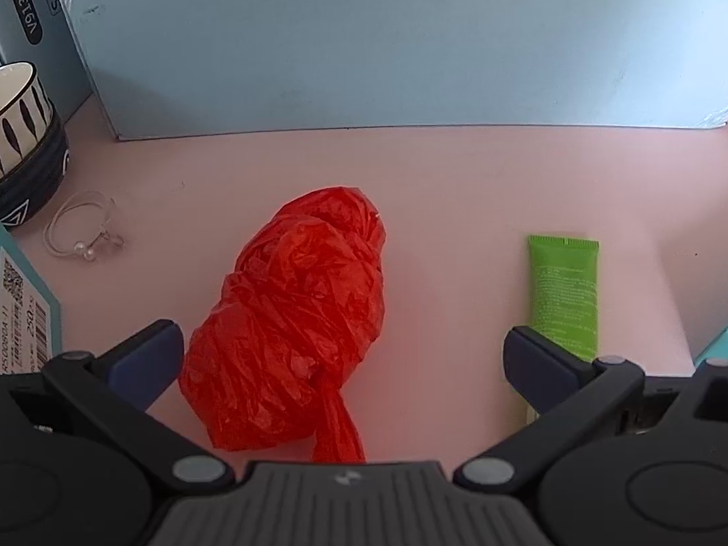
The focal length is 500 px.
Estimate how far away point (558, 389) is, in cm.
9.6
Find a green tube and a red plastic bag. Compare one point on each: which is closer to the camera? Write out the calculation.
Green tube: at (562, 262), depth ≈ 22.3 cm
Red plastic bag: at (296, 319), depth ≈ 16.1 cm
Compare the depths: 16.1 < 22.3
Closer to the camera: red plastic bag
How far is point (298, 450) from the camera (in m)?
0.176
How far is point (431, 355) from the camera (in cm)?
20.4
